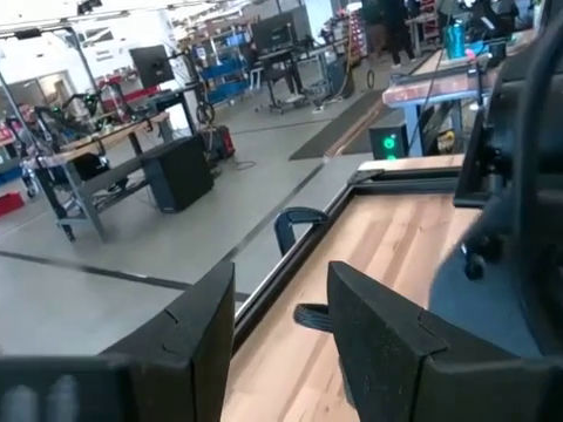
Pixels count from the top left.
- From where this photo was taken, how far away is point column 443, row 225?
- 59.0 cm.
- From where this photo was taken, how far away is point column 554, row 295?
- 12.2 cm.
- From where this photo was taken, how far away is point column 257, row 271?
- 227.7 cm.
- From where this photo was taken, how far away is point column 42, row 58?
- 429.4 cm.
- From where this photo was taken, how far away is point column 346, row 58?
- 502.6 cm.
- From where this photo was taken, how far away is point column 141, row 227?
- 338.6 cm.
